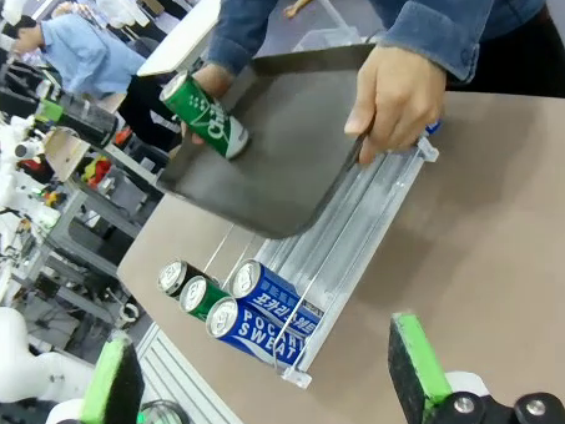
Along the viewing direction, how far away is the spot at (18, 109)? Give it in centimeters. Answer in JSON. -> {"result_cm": 52.8}
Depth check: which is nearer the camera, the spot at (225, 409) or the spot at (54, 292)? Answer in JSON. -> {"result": "spot at (225, 409)"}
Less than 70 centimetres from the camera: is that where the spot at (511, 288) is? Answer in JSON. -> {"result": true}
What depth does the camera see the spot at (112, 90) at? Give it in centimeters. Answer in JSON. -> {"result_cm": 237.6}
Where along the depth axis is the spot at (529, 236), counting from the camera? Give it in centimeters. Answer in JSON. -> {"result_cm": 46.5}
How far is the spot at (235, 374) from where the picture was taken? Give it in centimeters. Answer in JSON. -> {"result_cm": 64.7}
